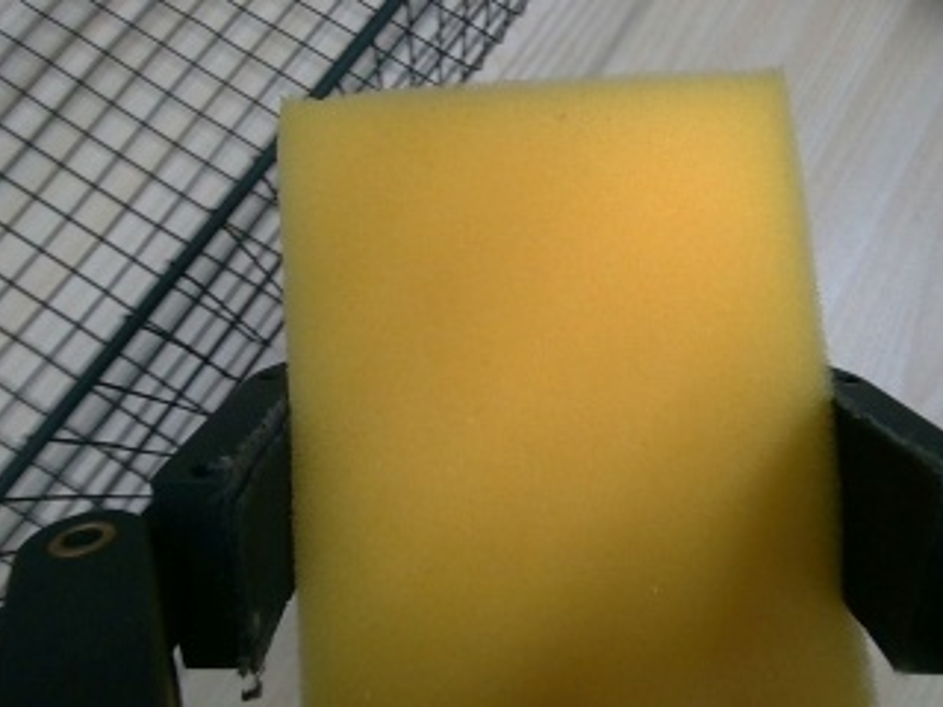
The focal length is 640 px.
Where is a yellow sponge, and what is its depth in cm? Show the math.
Pixel: (567, 514)
Edges: (292, 414), (825, 388)
Size in pixels = √((825 - 292)² + (414 - 388)²) = 534 px
True size ≈ 6.2 cm
Depth = focal length · true size / size in pixels = 640 · 6.2 / 534 = 7.4 cm
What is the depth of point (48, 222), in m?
0.200
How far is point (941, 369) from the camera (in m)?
0.213
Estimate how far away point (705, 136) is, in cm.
7.4
